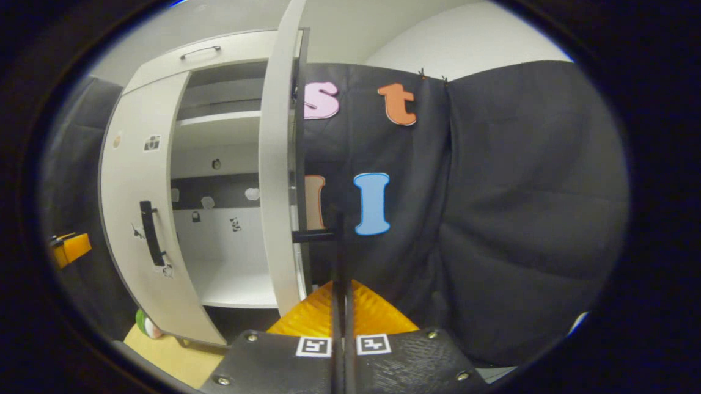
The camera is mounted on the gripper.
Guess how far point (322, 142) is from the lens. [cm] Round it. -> 70cm
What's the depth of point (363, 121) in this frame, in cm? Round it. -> 72cm
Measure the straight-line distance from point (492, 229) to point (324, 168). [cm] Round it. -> 68cm
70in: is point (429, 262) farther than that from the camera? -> nope
